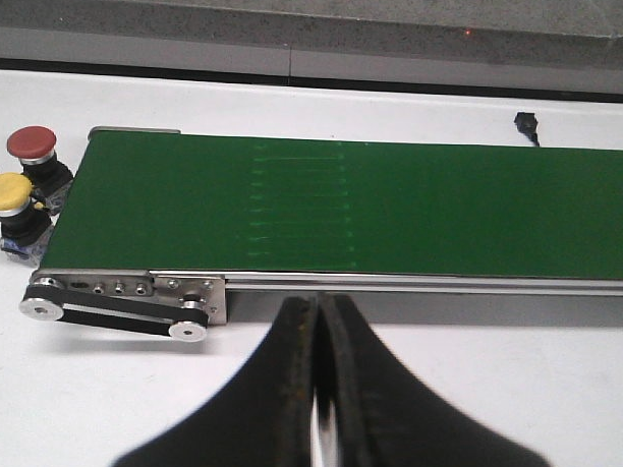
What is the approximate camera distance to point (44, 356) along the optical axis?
1.256 ft

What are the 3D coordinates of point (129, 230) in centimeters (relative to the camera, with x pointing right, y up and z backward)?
(-13.6, 0.2, -37.7)

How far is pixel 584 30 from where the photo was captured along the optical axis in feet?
1.893

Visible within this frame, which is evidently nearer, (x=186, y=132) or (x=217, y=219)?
(x=217, y=219)

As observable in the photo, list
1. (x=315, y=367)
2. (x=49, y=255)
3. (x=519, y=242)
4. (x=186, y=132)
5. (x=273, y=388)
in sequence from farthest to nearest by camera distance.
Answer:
(x=186, y=132), (x=519, y=242), (x=49, y=255), (x=315, y=367), (x=273, y=388)

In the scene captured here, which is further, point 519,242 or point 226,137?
point 226,137

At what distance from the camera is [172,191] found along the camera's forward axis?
405 mm

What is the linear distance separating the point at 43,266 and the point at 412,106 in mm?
451

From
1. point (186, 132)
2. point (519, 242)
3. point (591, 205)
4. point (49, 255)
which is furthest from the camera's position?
point (186, 132)

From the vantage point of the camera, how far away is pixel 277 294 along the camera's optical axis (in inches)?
17.12

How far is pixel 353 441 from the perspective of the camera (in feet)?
0.229

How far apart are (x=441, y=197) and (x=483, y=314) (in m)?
0.109

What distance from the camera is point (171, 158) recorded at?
16.91 inches

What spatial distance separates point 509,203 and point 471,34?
25.0cm

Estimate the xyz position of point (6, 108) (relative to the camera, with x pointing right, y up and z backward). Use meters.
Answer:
(-0.339, 0.140, -0.557)

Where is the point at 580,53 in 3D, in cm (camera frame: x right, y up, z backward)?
(32.3, 21.6, -59.4)

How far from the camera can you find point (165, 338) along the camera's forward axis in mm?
400

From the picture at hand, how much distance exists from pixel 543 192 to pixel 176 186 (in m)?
0.315

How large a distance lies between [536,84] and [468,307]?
36.0cm

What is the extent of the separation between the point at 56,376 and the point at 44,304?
70 millimetres

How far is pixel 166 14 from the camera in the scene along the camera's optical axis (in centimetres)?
55.0

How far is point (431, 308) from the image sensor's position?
0.439 m

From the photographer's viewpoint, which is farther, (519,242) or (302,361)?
(519,242)
